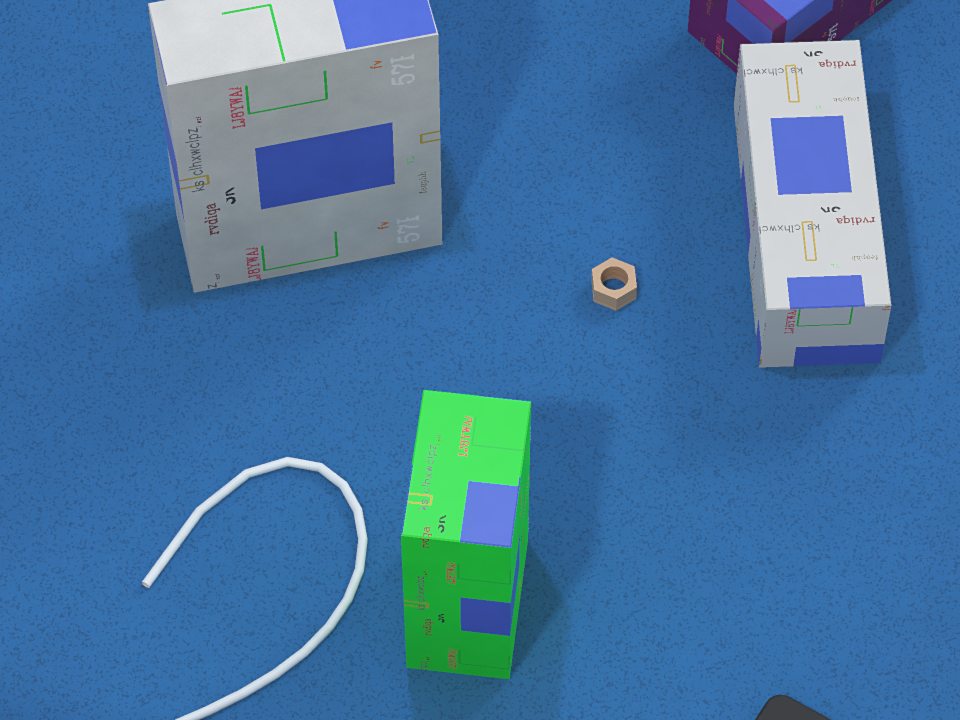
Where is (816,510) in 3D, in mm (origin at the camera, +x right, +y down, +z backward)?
(196, 88, -2067)

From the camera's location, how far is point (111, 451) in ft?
6.848

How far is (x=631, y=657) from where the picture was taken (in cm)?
201.8

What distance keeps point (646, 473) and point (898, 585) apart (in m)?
0.161

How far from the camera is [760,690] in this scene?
200.7cm

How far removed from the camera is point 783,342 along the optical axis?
6.863 feet

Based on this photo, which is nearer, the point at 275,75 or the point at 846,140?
the point at 275,75

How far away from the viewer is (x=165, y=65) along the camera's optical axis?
1.964 m

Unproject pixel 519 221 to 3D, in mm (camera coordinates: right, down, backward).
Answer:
(24, -85, -2170)

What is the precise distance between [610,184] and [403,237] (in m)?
0.137

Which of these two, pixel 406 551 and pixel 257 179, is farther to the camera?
pixel 257 179

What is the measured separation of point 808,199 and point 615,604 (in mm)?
269

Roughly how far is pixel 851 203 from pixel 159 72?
415mm

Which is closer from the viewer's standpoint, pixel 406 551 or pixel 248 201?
pixel 406 551

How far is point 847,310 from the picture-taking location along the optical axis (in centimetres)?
206.4

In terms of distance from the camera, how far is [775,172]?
82.99 inches

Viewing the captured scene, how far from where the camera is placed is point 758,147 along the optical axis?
2117 millimetres
